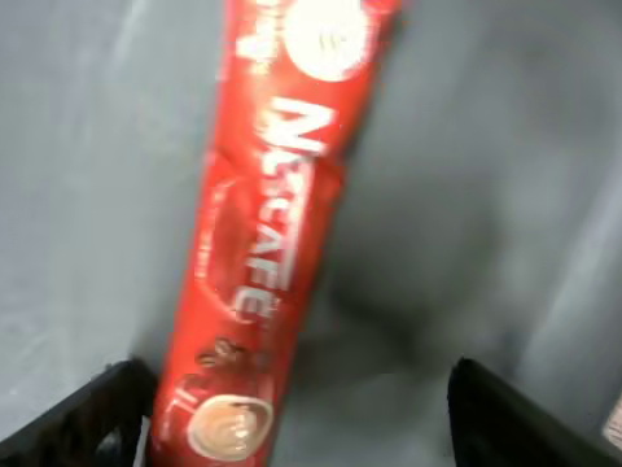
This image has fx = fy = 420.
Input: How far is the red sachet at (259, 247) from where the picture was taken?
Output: about 8 cm
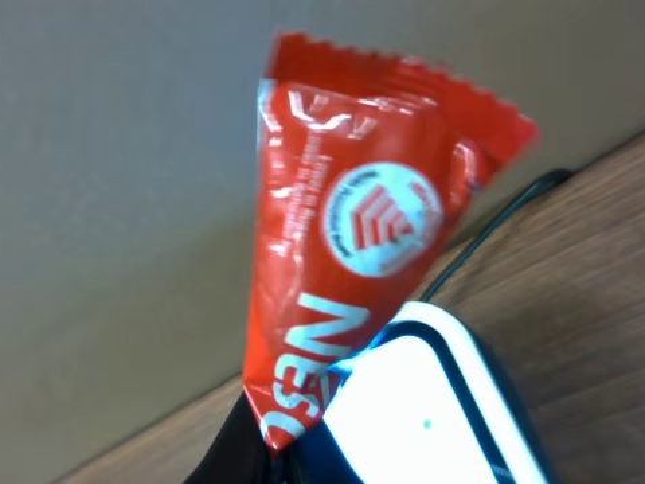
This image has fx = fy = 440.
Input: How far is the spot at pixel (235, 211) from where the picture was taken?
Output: about 20 cm
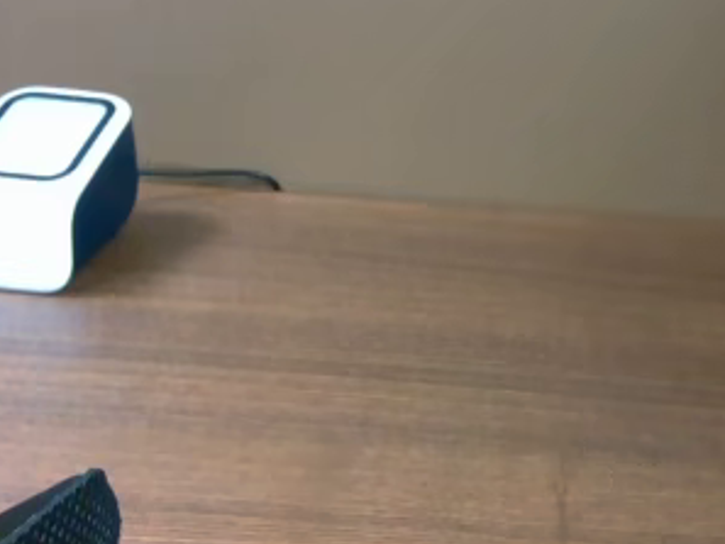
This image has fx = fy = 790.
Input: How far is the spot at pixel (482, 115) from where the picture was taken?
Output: about 60 cm
